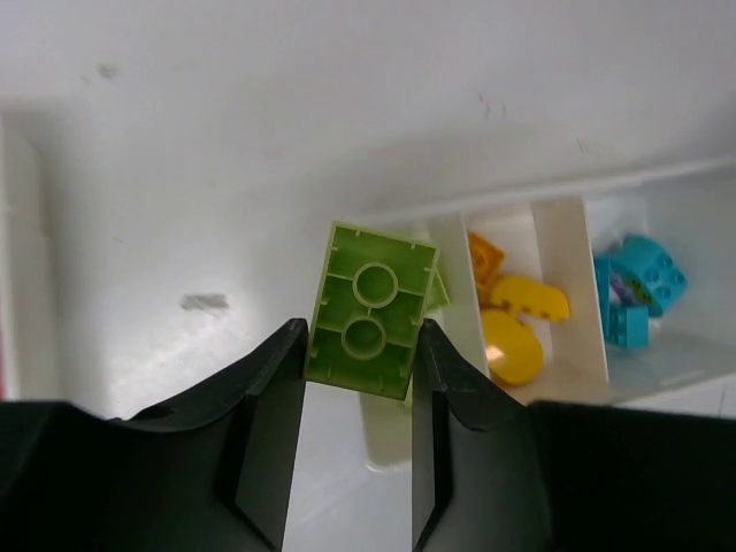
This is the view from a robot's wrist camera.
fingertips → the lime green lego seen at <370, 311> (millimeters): 16
